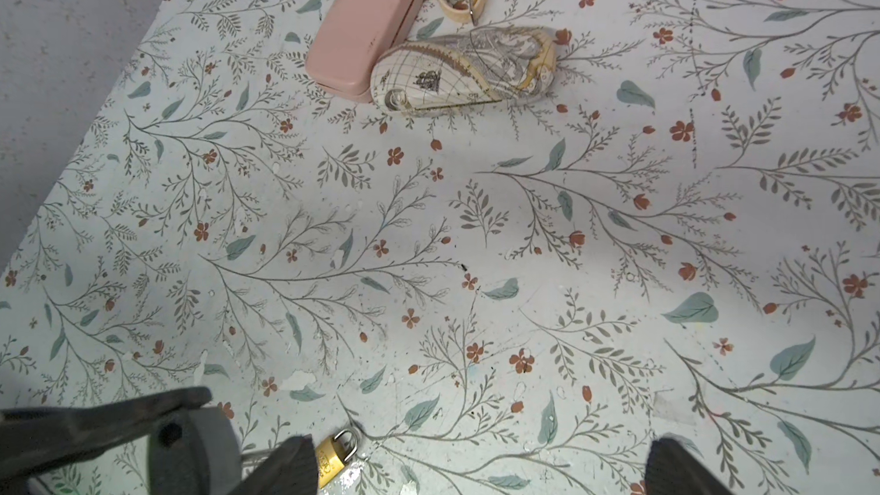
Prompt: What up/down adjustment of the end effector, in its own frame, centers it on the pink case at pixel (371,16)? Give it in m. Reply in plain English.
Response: I'd say 0.096 m up.

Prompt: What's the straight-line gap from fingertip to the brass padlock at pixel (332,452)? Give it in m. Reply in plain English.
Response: Distance is 0.242 m.

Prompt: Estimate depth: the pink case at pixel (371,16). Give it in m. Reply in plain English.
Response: 0.355 m from the camera.

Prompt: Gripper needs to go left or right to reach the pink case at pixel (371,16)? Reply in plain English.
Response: That's left.

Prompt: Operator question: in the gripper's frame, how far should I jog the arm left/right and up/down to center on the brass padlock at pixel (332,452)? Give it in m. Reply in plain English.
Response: It's 0.108 m left and 0.174 m down in the gripper's frame.

